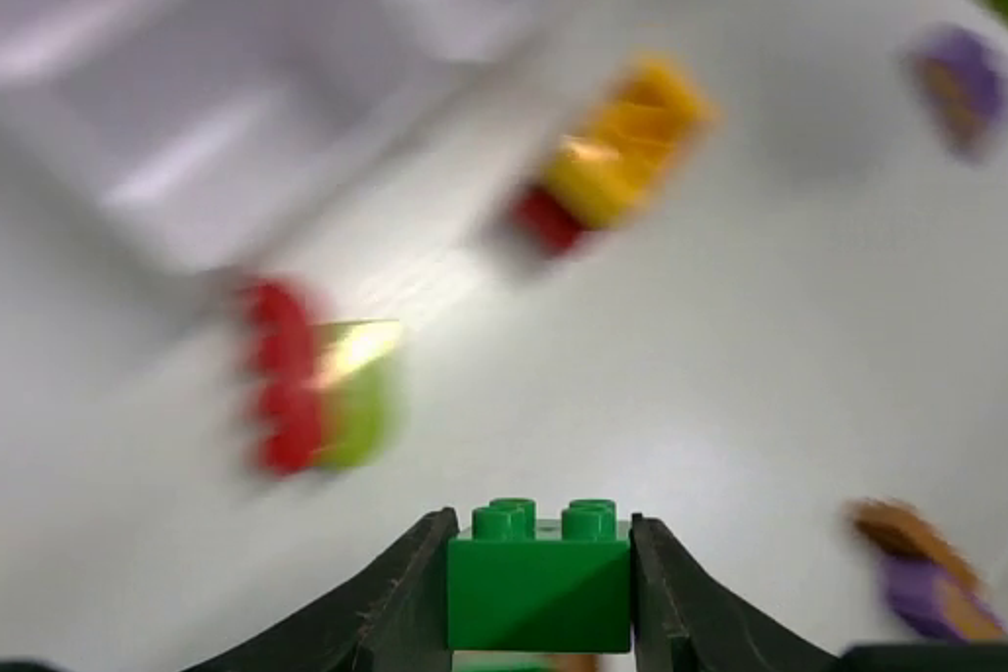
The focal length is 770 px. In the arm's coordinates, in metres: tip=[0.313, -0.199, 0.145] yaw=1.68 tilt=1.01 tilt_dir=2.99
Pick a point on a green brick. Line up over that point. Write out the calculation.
Green brick: at (537, 588)
Going straight down, the gripper lands at: (544, 531)
Offset right in the image: about -0.007 m
Offset up in the image: about -0.009 m
Image right, in the arm's axes = (cos(yaw), sin(yaw)) = (cos(1.68), sin(1.68)) = (-0.109, 0.994)
Image up, in the arm's axes = (-sin(yaw), cos(yaw)) = (-0.994, -0.109)
Move = offset right * image right + offset up * image up = -0.007 * (-0.109, 0.994) + (-0.009) * (-0.994, -0.109) = (0.010, -0.006) m
New position = tip + move = (0.313, -0.199) + (0.010, -0.006) = (0.323, -0.205) m
Length of the move = sqrt(0.010^2 + (-0.006)^2) = 0.012 m
Already lined up (within 0.02 m)? 0.012 < 0.02, so yes
